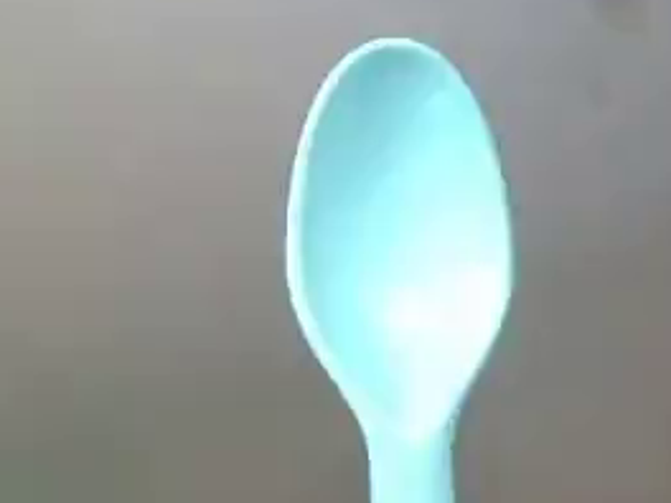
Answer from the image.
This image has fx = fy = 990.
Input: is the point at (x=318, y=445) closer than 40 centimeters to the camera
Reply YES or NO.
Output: YES
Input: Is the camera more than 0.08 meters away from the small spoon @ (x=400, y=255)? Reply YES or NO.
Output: YES
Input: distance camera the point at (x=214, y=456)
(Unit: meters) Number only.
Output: 0.302
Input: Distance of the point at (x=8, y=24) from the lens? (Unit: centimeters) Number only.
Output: 31.8
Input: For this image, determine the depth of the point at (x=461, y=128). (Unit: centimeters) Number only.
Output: 14.9
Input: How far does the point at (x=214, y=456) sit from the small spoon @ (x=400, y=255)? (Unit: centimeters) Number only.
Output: 17.0
